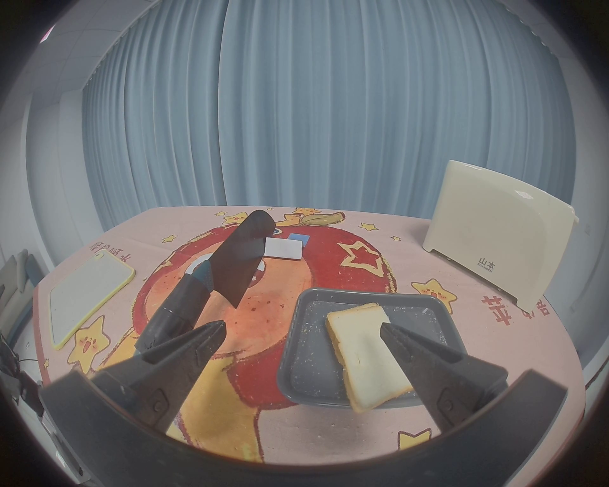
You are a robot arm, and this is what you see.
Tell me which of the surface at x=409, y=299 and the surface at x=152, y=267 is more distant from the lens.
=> surface at x=152, y=267
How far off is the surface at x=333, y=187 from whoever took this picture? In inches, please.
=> 34.3
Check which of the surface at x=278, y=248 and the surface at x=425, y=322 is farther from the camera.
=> surface at x=278, y=248
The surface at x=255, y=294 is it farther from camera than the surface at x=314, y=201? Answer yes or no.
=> no
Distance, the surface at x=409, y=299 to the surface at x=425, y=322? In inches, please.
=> 1.1
